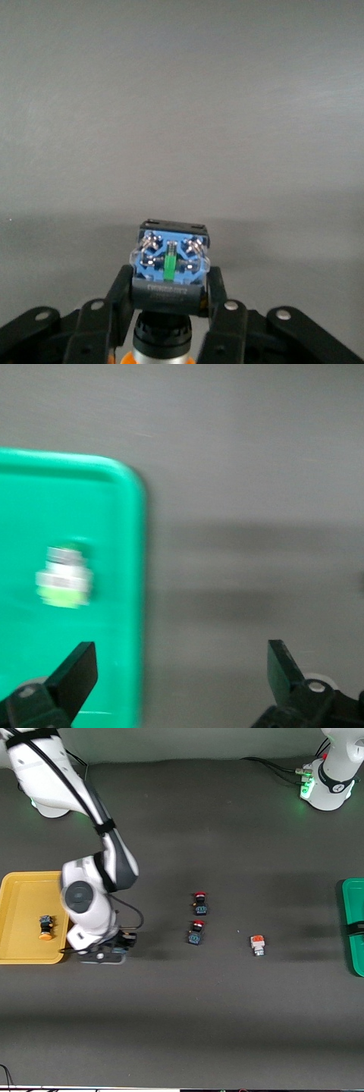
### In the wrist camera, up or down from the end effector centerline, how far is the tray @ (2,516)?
Up 8.3 centimetres.

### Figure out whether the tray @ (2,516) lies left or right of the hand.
Left.

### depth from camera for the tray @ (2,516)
Approximately 30.0 centimetres.

